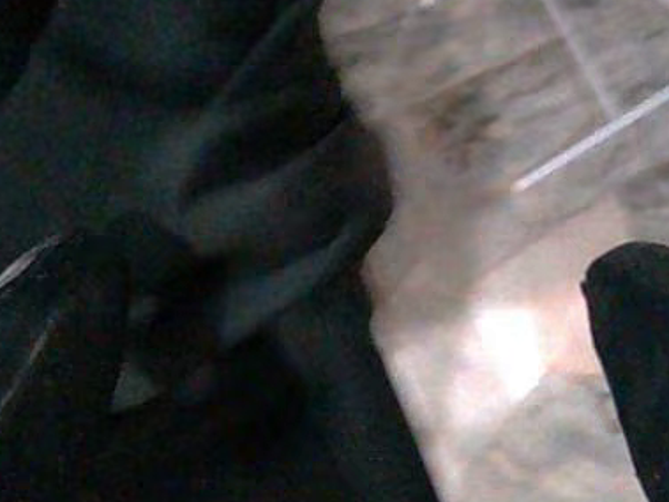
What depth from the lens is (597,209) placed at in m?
1.147

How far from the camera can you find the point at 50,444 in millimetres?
71

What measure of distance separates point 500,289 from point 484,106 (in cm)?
33.2

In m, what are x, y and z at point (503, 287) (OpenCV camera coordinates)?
(0.241, 0.052, 1.027)

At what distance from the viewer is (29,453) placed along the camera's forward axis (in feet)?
0.217

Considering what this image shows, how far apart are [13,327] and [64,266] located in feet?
0.046

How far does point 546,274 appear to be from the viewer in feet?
3.468

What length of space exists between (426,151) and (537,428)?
0.436 m

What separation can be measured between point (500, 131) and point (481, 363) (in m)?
0.403

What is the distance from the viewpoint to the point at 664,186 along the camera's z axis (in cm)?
121.8

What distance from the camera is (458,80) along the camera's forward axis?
1.196 meters

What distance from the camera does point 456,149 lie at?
112.0 centimetres

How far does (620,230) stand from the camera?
113.9 centimetres

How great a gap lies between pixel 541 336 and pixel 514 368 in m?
0.068

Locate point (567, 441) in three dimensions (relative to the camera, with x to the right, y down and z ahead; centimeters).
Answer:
(30.8, 25.2, 95.1)

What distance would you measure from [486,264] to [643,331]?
3.171 feet

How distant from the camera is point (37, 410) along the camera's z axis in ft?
0.221

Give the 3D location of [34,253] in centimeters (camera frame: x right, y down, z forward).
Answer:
(-3.6, 0.0, 8.6)
